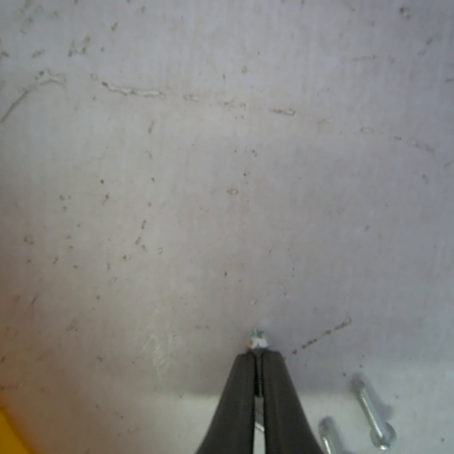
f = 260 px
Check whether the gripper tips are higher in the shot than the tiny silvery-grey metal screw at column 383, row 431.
Yes.
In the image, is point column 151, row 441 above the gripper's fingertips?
No.
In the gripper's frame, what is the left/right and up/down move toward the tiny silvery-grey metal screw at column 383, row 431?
The in-plane displacement between the gripper axis and the tiny silvery-grey metal screw at column 383, row 431 amounts to 52 mm right and 32 mm down.
